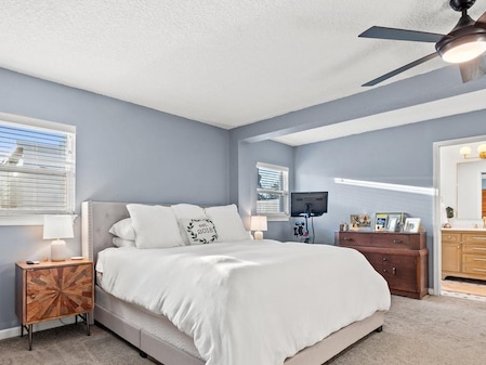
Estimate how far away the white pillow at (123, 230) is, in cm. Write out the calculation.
Opposite edges: (108, 231), (134, 231)
Actual size ≈ 27.4 cm
Size in the image = 134 - 108 = 26 px
Focal length ≈ 330 px
Depth = focal length * actual size / size in the image = 330 * 27.4 / 26 = 347.8 cm
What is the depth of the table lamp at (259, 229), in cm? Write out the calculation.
Opposite edges: (258, 215), (258, 239)
Actual size ≈ 38.1 cm
Size in the image = 239 - 215 = 24 px
Depth = focal length * actual size / size in the image = 330 * 38.1 / 24 = 523.9 cm
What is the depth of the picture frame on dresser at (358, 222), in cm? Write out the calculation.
Opposite edges: (349, 222), (371, 222)
Actual size ≈ 36.7 cm
Size in the image = 371 - 349 = 22 px
Depth = focal length * actual size / size in the image = 330 * 36.7 / 22 = 550.5 cm
